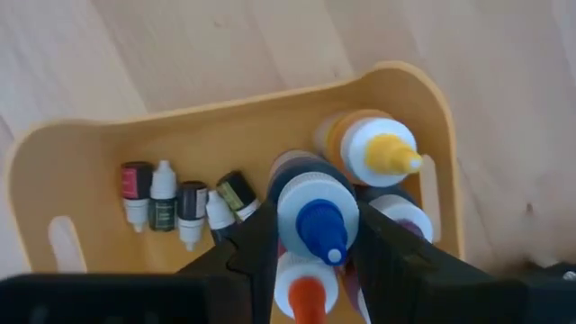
(1) If the robot shifts sideways to the camera's left, does it go away from or toward the tan tray located at [81, 162]?
Solution: Toward
(2) Would a person facing the camera need to reach to their left to get the tan tray located at [81, 162]?
Solution: No
